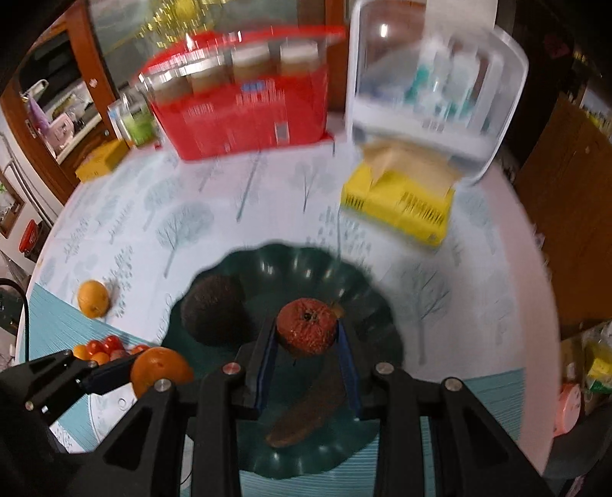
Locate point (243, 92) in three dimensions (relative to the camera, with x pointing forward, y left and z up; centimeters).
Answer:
(25.5, 8.9, 23.8)

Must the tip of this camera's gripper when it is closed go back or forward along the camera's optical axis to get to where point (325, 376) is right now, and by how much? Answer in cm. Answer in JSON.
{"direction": "forward", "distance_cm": 4.8}

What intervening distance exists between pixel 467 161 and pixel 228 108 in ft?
1.216

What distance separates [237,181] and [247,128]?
0.295 feet

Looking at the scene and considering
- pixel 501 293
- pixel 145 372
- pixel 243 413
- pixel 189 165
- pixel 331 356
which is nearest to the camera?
pixel 243 413

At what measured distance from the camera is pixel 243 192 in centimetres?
32.1

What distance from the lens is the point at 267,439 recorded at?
0.511 ft

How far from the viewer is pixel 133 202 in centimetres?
33.5

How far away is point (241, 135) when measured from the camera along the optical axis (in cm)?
32.8

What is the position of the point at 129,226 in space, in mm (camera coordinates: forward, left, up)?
(308, 300, 62)

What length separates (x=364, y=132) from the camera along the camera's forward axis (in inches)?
11.82

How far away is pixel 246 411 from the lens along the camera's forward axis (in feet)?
0.217

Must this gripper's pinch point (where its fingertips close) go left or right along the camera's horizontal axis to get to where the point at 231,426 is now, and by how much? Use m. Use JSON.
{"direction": "left", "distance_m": 0.024}

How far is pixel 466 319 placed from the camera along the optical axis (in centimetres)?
22.0

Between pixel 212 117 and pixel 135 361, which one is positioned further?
pixel 212 117

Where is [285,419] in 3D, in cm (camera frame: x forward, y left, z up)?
(16.2, 1.8, -13.0)

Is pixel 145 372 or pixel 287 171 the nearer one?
pixel 145 372

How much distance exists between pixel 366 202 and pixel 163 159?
42.2cm

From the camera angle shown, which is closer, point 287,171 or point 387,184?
point 387,184

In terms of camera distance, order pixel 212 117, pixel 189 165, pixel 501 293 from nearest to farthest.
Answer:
1. pixel 501 293
2. pixel 212 117
3. pixel 189 165

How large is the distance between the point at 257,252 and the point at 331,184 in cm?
15.4

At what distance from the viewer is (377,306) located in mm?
212

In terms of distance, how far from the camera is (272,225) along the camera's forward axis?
0.290 meters

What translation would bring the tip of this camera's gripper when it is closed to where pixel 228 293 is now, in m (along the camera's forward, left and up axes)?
(0.068, 0.070, 0.010)

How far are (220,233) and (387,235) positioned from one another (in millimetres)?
213

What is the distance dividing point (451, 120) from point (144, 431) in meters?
0.399

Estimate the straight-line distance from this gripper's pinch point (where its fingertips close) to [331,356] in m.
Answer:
0.074
